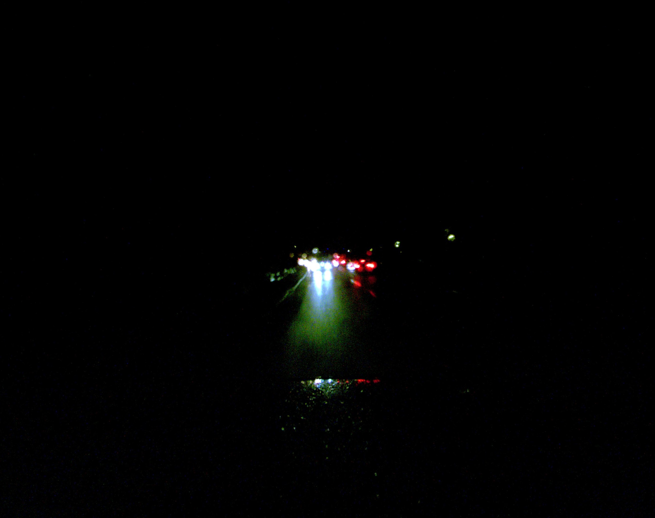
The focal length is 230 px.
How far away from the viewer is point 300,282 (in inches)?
620

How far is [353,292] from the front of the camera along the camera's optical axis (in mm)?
10736

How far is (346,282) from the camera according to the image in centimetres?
1544

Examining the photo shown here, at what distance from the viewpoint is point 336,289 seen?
41.3ft

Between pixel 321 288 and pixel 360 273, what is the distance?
26.4 ft

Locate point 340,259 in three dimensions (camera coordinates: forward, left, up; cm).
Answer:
(4266, -220, 39)

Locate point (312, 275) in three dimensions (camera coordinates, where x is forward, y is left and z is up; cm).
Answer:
(2373, 164, -146)

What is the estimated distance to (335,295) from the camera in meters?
10.2

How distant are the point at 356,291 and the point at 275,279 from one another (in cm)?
670

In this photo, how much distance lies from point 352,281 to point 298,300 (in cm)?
665

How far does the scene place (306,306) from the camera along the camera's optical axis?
8.45 m

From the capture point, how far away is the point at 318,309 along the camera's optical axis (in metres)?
7.71

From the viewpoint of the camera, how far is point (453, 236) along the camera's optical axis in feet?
206

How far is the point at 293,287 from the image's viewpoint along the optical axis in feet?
41.7

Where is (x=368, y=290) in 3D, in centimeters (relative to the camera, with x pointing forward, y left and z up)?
(1098, -191, -139)
